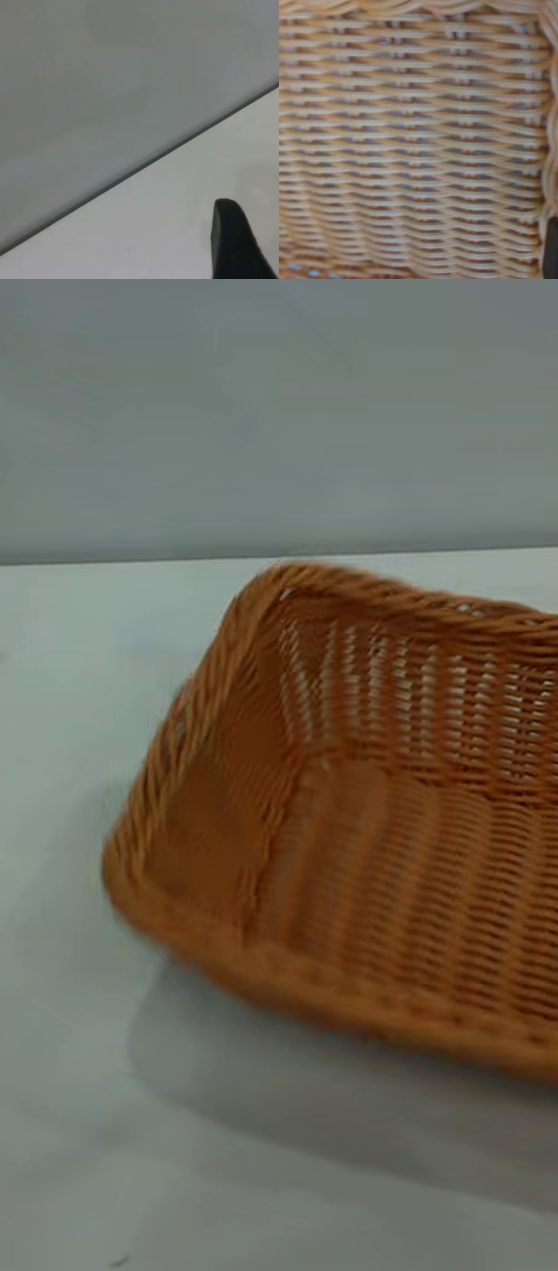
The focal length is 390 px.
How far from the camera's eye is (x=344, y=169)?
0.608 feet

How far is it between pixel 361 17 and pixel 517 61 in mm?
64

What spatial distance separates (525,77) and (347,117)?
0.078 meters

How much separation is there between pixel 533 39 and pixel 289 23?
3.93 inches

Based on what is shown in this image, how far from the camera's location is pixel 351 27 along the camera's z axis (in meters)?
0.161

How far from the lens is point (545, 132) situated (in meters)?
0.147

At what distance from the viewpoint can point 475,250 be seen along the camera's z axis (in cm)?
17.5

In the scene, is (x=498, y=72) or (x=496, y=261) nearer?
(x=498, y=72)

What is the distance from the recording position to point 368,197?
0.185 meters

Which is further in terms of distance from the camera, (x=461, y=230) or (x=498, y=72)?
(x=461, y=230)

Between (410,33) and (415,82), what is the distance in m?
0.019

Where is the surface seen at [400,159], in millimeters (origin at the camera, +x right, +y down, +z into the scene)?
(-8, 9, 173)

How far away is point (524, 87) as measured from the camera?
5.74 inches

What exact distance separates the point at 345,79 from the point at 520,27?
74mm

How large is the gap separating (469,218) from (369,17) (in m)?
0.093

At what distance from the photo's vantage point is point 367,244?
194 mm

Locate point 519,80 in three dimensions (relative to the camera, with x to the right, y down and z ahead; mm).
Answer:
(37, -22, 146)

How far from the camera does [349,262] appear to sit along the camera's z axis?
7.84 inches

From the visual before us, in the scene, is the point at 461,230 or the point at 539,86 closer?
the point at 539,86

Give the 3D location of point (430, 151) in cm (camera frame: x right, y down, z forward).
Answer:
(0.5, 0.5, 16.7)

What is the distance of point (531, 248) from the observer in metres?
0.165
